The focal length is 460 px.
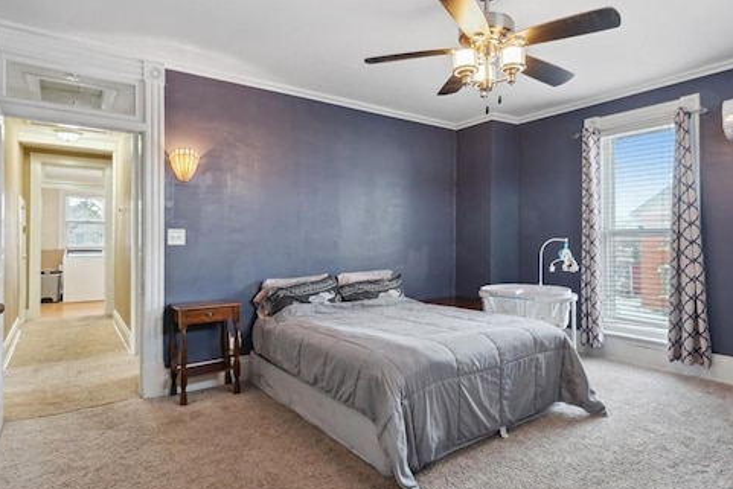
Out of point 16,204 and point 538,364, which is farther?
point 16,204

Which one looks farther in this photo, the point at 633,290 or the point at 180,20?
the point at 633,290

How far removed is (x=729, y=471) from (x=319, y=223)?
3.54 m

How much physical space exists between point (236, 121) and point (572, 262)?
319 cm

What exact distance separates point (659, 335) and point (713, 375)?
528mm

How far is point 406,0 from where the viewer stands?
273 cm

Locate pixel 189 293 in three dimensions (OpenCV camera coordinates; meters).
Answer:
(-1.41, 0.40, 3.90)

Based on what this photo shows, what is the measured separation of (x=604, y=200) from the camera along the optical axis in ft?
14.7

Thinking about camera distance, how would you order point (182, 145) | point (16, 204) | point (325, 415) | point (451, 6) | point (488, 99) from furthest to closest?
point (16, 204) → point (488, 99) → point (182, 145) → point (325, 415) → point (451, 6)

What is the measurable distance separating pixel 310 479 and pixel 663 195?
12.4 ft

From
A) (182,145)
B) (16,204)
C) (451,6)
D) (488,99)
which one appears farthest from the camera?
(16,204)

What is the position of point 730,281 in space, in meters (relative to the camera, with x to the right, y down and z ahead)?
(2.93, 0.29, 3.49)

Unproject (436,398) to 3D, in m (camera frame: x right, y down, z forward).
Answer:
(0.37, 0.80, 2.38)

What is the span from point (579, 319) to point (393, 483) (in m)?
3.14

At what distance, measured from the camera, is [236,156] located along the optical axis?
409cm

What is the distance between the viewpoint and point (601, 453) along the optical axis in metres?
2.43

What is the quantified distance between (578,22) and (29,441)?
376 cm

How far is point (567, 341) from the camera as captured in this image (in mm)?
3029

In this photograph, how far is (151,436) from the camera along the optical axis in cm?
292

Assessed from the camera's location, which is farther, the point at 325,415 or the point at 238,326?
the point at 238,326

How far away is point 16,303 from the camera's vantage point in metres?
6.03

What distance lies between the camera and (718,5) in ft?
8.66

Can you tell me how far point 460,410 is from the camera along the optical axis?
2.49 m
